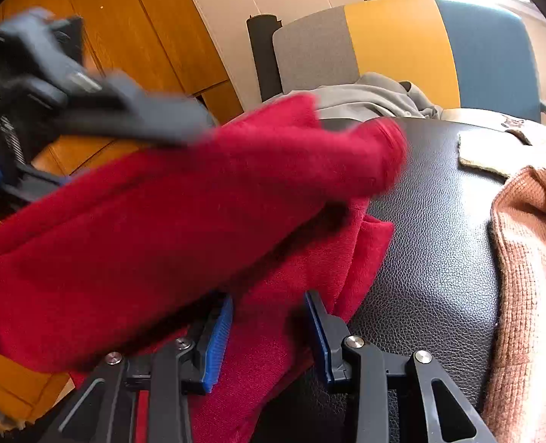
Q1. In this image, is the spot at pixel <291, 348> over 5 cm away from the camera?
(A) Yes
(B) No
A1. (A)

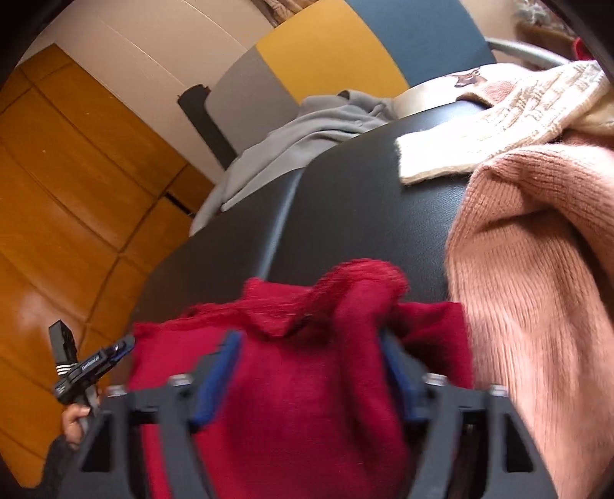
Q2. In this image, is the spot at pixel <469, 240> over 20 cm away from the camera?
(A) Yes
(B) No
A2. (B)

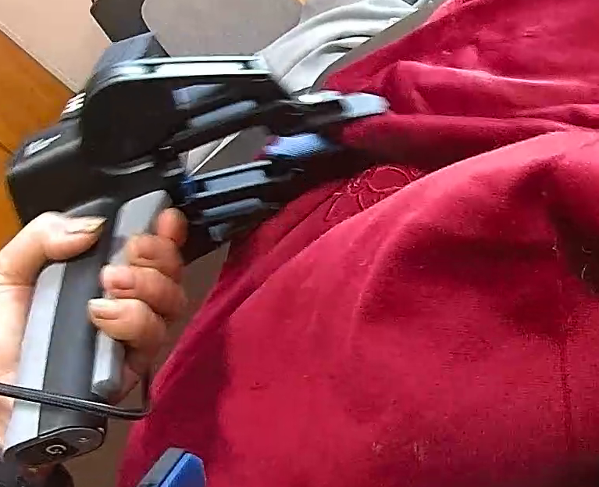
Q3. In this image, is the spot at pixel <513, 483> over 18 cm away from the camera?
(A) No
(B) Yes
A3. (A)

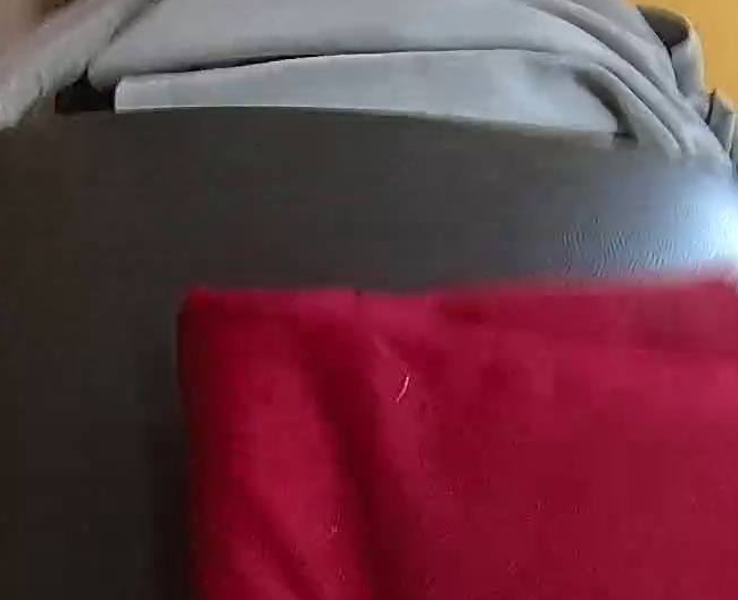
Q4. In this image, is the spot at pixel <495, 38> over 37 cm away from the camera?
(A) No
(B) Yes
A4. (B)

